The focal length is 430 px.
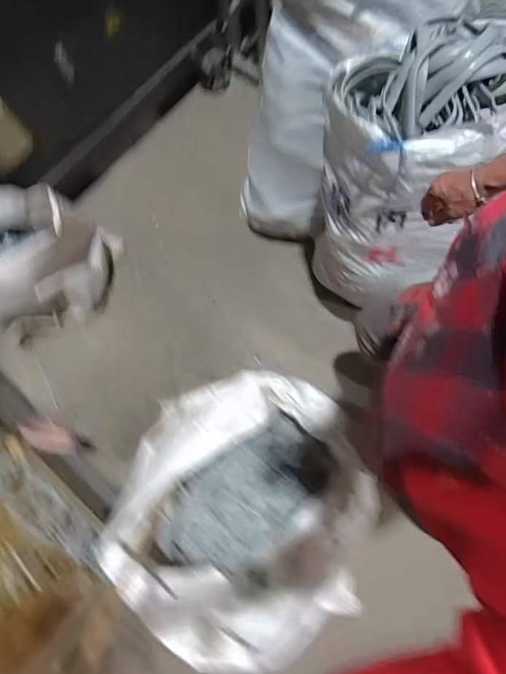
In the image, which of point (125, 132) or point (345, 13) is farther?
point (125, 132)

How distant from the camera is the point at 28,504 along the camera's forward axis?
3.957 ft

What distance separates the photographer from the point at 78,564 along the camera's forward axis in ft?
3.72

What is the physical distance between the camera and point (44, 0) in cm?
107.6

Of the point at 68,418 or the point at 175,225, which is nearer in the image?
the point at 68,418

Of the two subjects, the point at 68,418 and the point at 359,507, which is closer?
the point at 359,507

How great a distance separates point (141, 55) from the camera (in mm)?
1413

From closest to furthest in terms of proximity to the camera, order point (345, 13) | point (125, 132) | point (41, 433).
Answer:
point (345, 13) → point (41, 433) → point (125, 132)

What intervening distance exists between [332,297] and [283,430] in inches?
18.56

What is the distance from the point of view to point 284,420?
3.700ft

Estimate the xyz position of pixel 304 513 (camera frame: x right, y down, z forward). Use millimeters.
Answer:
(116, 390, 995)

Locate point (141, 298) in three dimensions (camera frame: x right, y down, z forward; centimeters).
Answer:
(-36.7, -13.2, 141.8)

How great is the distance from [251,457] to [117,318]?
63.9 cm

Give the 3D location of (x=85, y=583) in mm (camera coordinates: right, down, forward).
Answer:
(-417, 610, 1143)

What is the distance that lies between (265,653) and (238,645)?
53mm

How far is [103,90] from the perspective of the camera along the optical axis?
1378mm

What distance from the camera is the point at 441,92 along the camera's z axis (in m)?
0.68

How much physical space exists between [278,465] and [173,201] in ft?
3.31

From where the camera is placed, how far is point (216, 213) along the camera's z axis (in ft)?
5.21

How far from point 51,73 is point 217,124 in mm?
600

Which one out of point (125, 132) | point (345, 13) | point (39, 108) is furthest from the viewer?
point (125, 132)

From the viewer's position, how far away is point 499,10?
1.28 m

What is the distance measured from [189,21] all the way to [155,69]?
0.21m
